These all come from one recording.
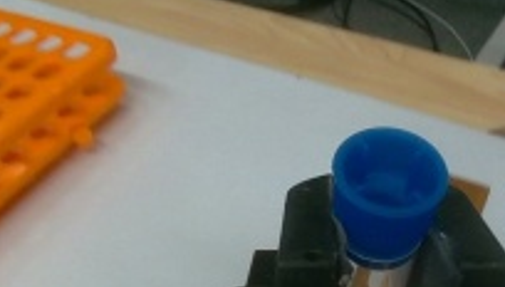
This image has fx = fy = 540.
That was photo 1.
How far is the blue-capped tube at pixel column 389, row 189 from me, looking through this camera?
8.7 centimetres
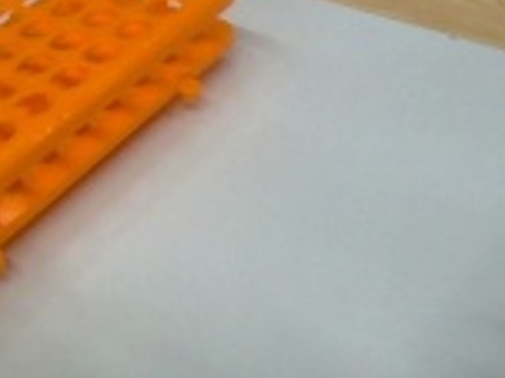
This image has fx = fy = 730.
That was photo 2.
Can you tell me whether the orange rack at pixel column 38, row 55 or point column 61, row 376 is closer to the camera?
point column 61, row 376
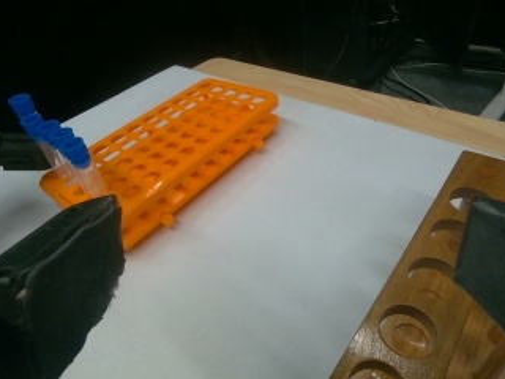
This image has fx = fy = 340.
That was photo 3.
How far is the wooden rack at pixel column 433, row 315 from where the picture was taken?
14.5 centimetres
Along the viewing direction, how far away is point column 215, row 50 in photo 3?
159.1 centimetres
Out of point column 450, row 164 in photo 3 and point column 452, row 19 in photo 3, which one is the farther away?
point column 452, row 19 in photo 3
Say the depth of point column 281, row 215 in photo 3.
31.8 centimetres
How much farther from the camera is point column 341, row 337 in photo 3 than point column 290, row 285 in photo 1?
15.4 centimetres
